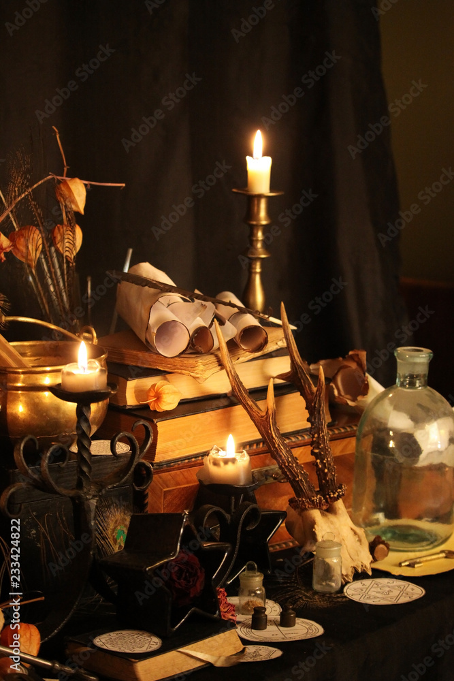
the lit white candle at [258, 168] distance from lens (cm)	146.3
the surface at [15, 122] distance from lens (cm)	142.1
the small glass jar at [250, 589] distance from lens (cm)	114.6
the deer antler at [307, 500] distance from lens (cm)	122.5
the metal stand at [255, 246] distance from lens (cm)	151.7
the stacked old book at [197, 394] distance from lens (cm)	131.0
